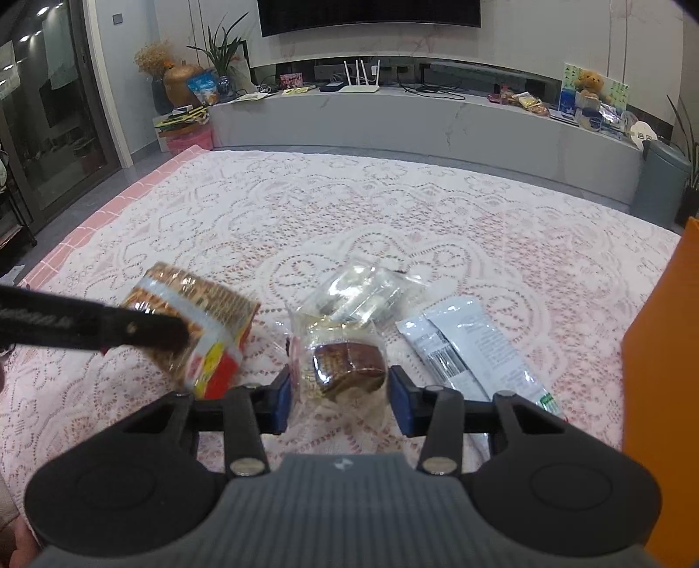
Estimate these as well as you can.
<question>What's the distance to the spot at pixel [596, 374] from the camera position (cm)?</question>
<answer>17.7 cm</answer>
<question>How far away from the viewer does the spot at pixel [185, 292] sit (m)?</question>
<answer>0.180 m</answer>
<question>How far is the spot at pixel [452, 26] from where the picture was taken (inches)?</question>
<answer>45.2 in</answer>
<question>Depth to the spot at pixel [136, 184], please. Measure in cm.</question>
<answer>50.7 cm</answer>
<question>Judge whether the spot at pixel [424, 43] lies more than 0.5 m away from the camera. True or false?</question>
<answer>true</answer>
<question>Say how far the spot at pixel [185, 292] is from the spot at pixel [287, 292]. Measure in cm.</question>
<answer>9.5 cm</answer>
